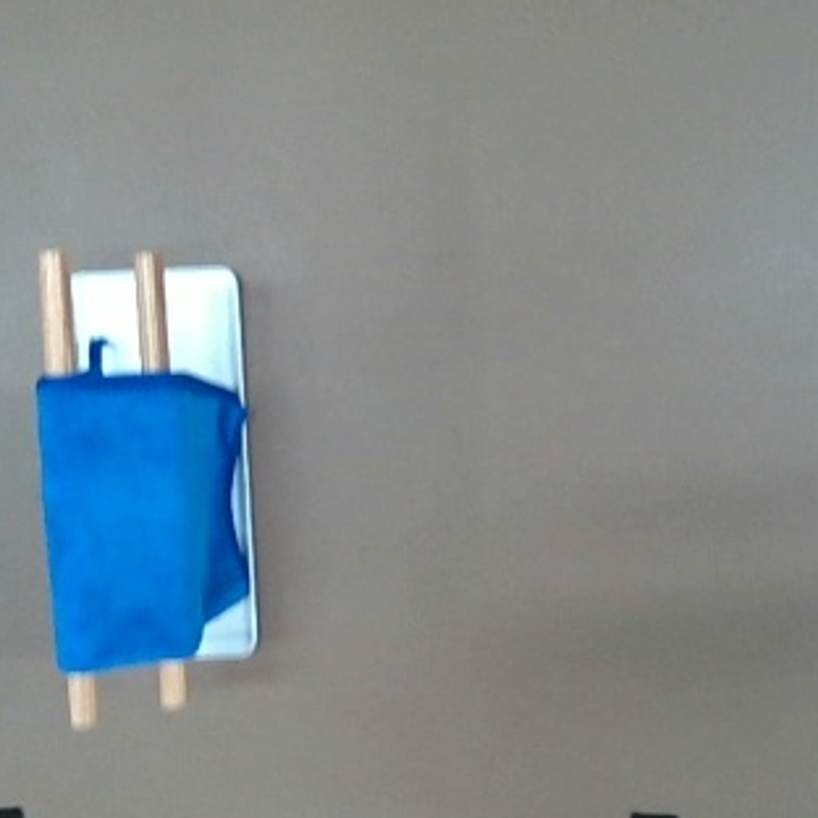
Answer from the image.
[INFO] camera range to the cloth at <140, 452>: 509 millimeters
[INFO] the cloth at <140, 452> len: 145 millimeters
